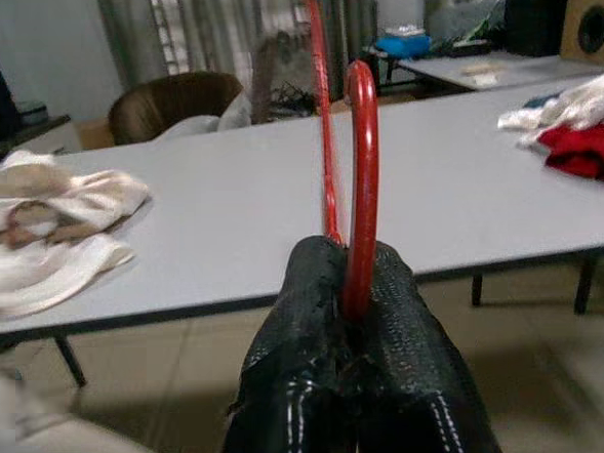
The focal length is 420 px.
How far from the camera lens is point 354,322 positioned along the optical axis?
0.067m

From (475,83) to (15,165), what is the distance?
99.4 centimetres

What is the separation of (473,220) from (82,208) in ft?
1.518

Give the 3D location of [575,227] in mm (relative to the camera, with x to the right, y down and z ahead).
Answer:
(262, 1, 398)

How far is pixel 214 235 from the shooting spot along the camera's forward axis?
0.496 meters

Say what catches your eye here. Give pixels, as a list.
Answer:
- thin red wire hanger (362,171)

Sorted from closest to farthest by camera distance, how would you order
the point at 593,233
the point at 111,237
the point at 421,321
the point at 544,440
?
the point at 421,321 → the point at 593,233 → the point at 111,237 → the point at 544,440

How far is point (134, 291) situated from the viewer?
0.412 metres

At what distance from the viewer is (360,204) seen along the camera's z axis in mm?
68

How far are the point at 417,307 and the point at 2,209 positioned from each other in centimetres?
57.7

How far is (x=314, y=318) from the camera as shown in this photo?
0.063 metres

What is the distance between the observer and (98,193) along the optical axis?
0.588 m

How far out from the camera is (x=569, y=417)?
0.953m

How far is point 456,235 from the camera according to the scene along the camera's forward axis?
0.418 metres

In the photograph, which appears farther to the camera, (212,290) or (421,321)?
(212,290)

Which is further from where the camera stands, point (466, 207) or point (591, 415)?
point (591, 415)

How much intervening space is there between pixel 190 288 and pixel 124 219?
23.4 cm

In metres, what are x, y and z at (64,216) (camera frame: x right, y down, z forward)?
(-0.285, -0.011, 0.507)
